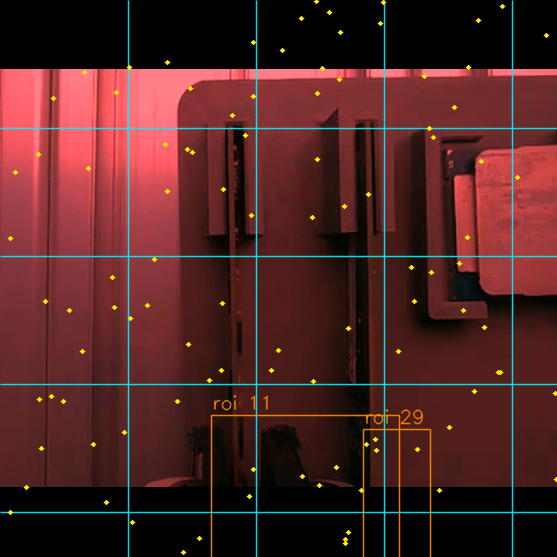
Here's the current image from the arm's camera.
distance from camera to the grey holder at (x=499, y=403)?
By my estimate, the grey holder at (x=499, y=403) is 19.5 centimeters from the camera.
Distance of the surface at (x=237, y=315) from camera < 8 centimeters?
No.
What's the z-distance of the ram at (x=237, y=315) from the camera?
The ram at (x=237, y=315) is at a depth of 17.0 centimeters.
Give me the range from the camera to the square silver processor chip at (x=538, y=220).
Measured from the camera, the square silver processor chip at (x=538, y=220) is 17.9 centimeters away.
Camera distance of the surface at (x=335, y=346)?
The z-distance from the camera to the surface at (x=335, y=346) is 18.7 centimeters.
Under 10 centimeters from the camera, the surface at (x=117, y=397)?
No.
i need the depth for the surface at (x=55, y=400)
The estimated depth of the surface at (x=55, y=400) from the camera is 18.4 centimeters.
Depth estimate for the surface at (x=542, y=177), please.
The distance from the camera to the surface at (x=542, y=177) is 17.8 centimeters.
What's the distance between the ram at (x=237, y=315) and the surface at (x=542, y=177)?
The vector from the ram at (x=237, y=315) to the surface at (x=542, y=177) has a length of 9.7 centimeters.
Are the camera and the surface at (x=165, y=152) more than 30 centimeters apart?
No.
